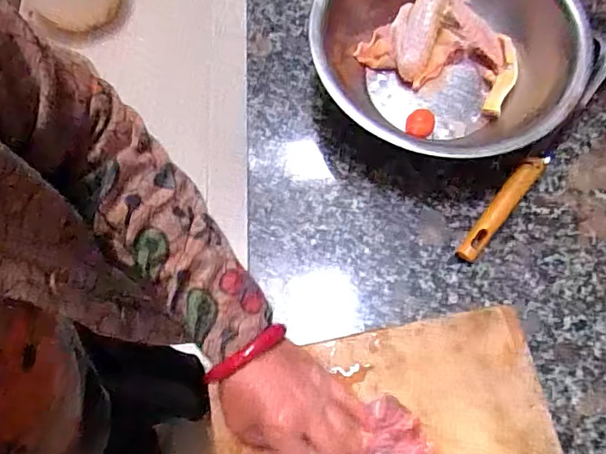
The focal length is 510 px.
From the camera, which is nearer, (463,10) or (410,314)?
(410,314)

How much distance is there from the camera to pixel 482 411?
439 mm

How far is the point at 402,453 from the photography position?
1.344ft

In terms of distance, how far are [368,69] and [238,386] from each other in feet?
1.260

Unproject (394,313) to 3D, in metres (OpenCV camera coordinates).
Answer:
(0.091, 0.085, 0.493)

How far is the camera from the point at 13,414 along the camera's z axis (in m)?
0.264

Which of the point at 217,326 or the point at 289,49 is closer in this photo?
the point at 217,326

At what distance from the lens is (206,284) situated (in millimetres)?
379

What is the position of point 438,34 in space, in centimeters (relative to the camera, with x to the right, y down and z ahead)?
(15.2, -21.4, 56.2)

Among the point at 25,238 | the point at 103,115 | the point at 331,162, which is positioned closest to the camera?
the point at 25,238

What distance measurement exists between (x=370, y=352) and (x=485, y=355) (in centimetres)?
10.7

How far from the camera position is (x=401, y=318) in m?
0.491

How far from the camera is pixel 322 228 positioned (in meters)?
0.527

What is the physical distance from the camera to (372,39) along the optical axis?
57.2cm

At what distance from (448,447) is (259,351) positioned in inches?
7.64

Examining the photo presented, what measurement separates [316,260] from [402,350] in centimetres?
12.5

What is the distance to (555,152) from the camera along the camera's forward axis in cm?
53.8

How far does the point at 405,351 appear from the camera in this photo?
46.1cm

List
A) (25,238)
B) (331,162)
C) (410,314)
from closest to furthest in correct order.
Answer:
(25,238)
(410,314)
(331,162)

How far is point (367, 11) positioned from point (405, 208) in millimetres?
247

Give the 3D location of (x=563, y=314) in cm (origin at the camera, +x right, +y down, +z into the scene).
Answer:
(25.8, 8.6, 48.4)

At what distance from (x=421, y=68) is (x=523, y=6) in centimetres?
12.6

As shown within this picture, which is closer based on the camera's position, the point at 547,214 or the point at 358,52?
the point at 547,214
